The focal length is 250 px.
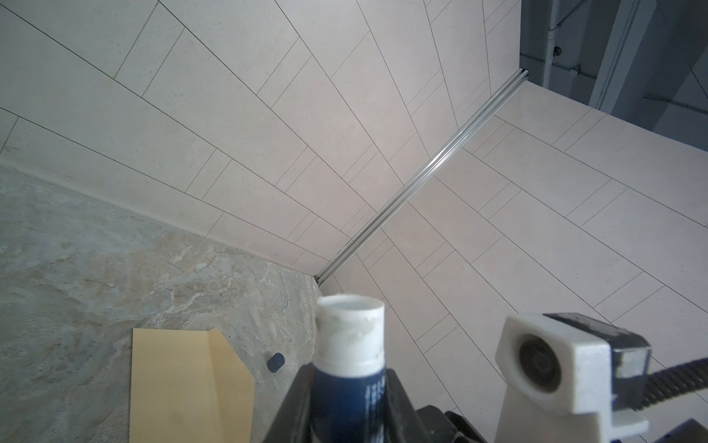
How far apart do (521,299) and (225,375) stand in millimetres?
698

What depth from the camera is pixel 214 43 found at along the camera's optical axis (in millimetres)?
424

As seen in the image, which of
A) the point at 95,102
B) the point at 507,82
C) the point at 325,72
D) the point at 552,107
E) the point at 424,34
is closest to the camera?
the point at 95,102

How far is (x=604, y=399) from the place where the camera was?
9.5 centimetres

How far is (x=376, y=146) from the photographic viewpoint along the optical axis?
2.366ft

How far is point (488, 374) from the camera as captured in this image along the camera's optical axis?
2.055 ft

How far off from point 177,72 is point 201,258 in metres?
0.338

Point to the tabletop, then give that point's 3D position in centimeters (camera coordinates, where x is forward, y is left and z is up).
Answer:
(96, 268), at (37.4, 37.1, -4.6)

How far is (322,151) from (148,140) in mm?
363

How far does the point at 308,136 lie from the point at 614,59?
2.909 meters

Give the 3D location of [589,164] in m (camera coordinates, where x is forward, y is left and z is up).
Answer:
(0.649, -0.651, 0.176)

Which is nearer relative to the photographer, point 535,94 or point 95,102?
point 95,102

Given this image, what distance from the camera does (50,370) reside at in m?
0.266

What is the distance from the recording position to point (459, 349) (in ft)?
2.212

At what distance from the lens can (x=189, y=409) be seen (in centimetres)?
34.0

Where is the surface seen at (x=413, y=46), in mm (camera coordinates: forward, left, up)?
(584, -168, 418)

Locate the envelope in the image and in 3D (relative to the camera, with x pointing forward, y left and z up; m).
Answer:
(183, 383), at (0.357, 0.228, -0.198)

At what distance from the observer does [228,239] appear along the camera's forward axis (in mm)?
681

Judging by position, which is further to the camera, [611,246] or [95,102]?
[611,246]
